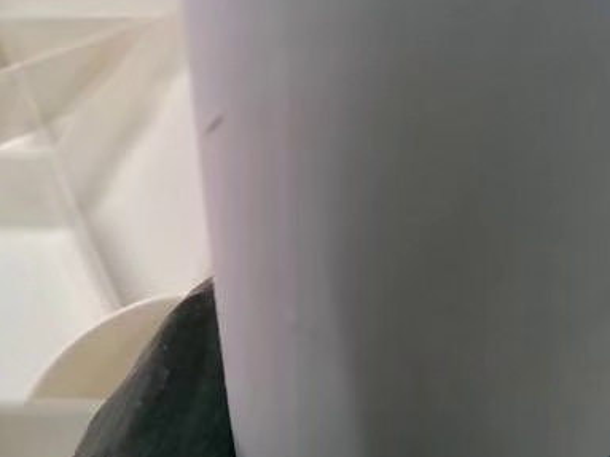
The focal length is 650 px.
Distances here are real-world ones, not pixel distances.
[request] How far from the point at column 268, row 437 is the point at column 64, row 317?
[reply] The distance is about 21.0 cm.
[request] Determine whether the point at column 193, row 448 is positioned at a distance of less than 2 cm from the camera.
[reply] No.
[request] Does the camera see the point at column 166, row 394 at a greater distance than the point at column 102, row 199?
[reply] No.
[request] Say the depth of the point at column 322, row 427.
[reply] Around 5.4 cm.
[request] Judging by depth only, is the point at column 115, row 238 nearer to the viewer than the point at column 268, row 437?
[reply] No.
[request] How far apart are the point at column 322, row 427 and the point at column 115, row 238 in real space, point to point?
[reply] Just about 24.5 cm.
